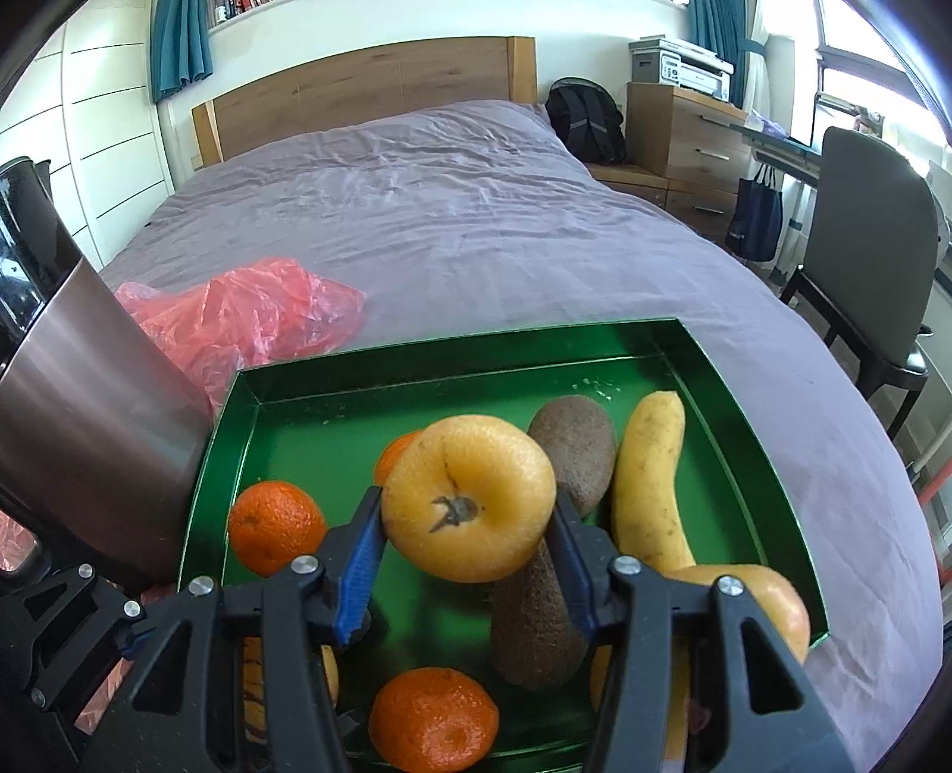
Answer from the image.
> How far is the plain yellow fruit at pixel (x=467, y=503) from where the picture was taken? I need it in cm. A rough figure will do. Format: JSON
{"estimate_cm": 9}
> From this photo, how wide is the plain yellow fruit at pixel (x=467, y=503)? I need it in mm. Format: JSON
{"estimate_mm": 46}
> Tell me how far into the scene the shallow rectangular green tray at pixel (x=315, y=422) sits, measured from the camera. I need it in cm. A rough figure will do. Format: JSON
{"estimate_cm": 21}
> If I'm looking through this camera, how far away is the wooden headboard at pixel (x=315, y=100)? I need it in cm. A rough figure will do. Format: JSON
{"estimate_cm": 106}
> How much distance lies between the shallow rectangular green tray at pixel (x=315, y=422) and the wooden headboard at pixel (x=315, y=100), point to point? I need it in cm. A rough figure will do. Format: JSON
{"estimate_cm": 162}
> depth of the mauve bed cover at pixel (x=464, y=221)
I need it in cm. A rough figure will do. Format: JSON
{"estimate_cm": 42}
